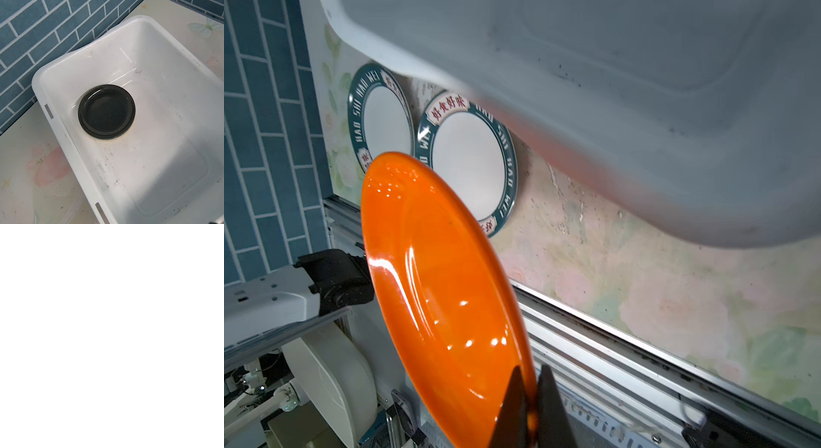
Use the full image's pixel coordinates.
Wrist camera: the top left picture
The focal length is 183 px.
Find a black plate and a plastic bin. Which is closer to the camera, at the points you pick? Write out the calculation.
Black plate: at (106, 112), depth ≈ 49.2 cm
Plastic bin: at (57, 128), depth ≈ 35.0 cm
Compare the depths: 35.0 < 49.2
Answer: plastic bin
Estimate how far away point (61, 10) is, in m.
0.461
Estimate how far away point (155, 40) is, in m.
0.445
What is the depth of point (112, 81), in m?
0.535
